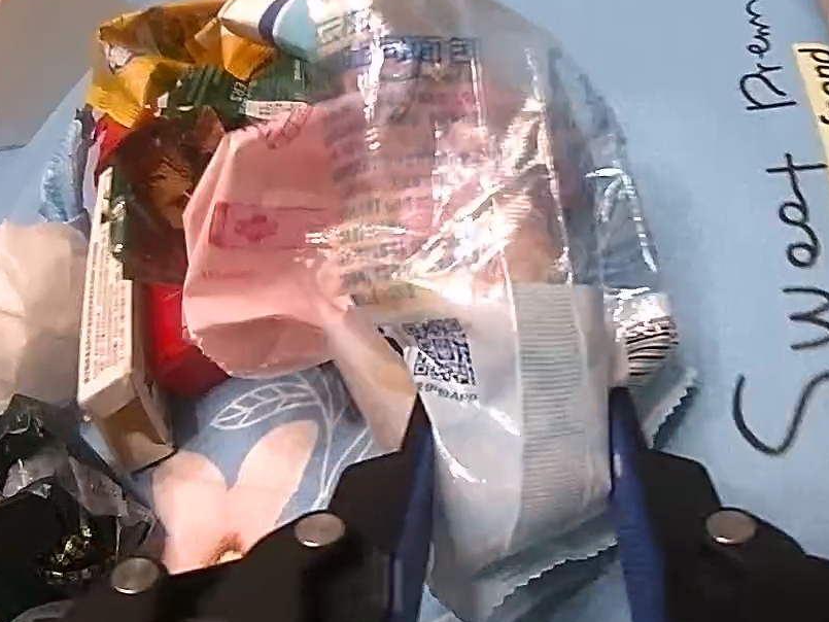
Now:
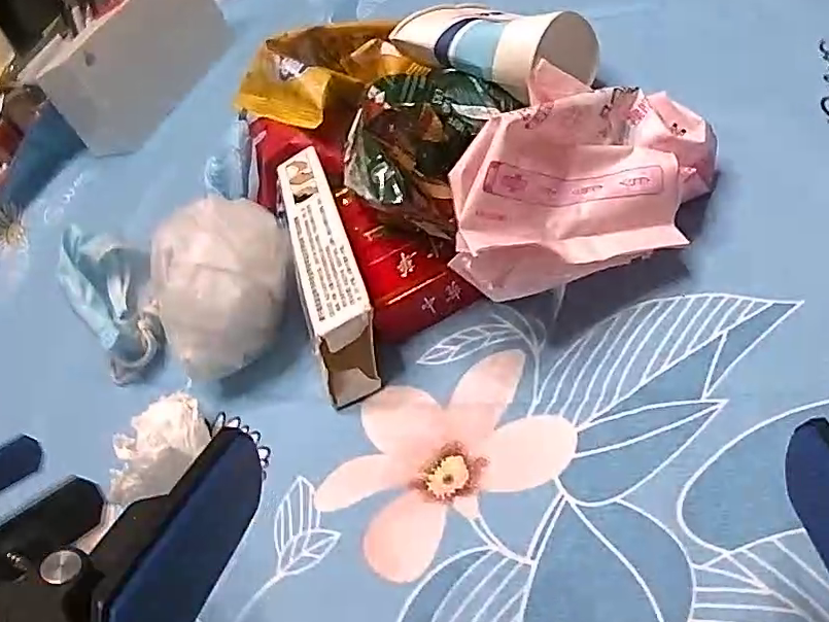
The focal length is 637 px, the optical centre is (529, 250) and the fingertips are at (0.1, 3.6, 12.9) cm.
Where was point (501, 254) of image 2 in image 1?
[235, 331]
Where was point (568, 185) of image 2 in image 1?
[346, 220]
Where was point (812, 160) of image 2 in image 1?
[721, 163]
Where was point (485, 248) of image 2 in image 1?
[207, 327]
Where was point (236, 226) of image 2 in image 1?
[25, 260]
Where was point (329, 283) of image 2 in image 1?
[101, 334]
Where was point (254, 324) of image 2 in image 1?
[55, 371]
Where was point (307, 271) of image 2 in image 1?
[88, 315]
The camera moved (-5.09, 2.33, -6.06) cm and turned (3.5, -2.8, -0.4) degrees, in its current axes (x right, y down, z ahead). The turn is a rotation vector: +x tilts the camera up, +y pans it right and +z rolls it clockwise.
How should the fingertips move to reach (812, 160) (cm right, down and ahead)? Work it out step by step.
In image 1: (721, 163)
Lens distortion: too large to triangulate
Depth by eye ≈ 24.3 cm
Right of the camera ≈ 11.7 cm
Down from the camera ≈ -3.7 cm
From the fingertips = (right, down, depth) - fingertips = (11.7, -3.7, 24.3) - (0.1, 3.6, 12.9) = (11.6, -7.3, 11.4) cm
If I closed now, would that point be between the fingertips? no
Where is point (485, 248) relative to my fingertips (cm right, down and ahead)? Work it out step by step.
In image 1: (207, 327)
Lens distortion: too large to triangulate
Depth by eye ≈ 18.8 cm
Right of the camera = (x - centre x) × depth / focal length = (485 - 529) × 18.8 / 637 = -1.3 cm
Down from the camera = (y - centre y) × depth / focal length = (248 - 250) × 18.8 / 637 = -0.1 cm
From the fingertips = (right, down, depth) - fingertips = (-1.3, -0.1, 18.8) - (0.1, 3.6, 12.9) = (-1.4, -3.7, 5.9) cm
If I closed now, would that point be between the fingertips? no
